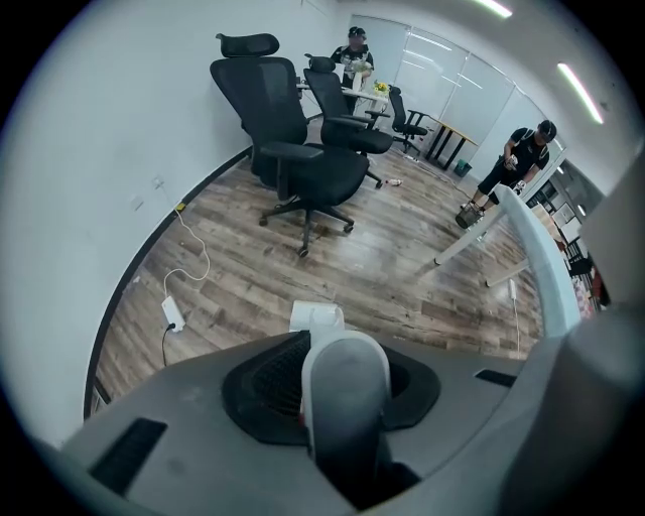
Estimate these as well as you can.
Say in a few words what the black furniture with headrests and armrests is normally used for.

sitting at a desk

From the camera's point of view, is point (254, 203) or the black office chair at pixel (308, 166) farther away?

point (254, 203)

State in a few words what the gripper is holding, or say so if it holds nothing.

nothing

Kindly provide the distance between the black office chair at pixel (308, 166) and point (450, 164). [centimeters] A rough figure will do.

341

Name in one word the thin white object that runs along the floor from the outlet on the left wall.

cord

